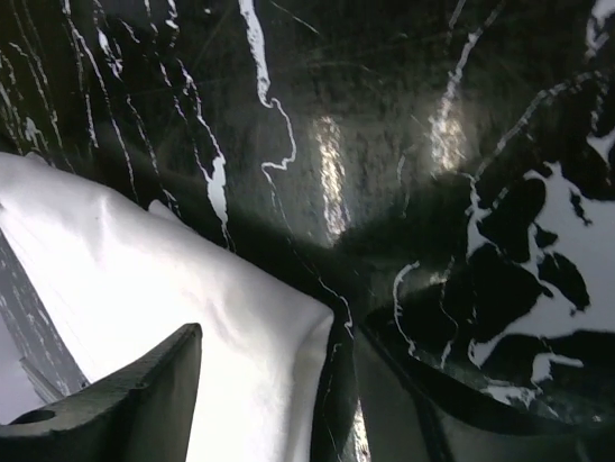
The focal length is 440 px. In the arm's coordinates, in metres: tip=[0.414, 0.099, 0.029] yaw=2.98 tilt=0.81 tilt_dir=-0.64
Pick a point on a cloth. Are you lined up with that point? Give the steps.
Cloth: pixel (121, 274)
Going straight down, the gripper lands at: (276, 331)
Gap right in the image ≈ -0.090 m
Gap up in the image ≈ -0.010 m, after correcting for the viewing angle (in raw pixels, the point is above the landing spot)
Image right, in the arm's axes = (cos(yaw), sin(yaw)) = (cos(2.98), sin(2.98)) = (-0.987, 0.161)
Image up, in the arm's axes = (-sin(yaw), cos(yaw)) = (-0.161, -0.987)
Move = gap right * image right + gap up * image up = -0.090 * (-0.987, 0.161) + (-0.010) * (-0.161, -0.987) = (0.090, -0.005) m
Target = tip + move = (0.414, 0.099) + (0.090, -0.005) = (0.504, 0.094) m
Distance to move = sqrt(0.090^2 + (-0.005)^2) = 0.090 m
Lined up (within 0.02 m)? 0.090 >= 0.02, so no
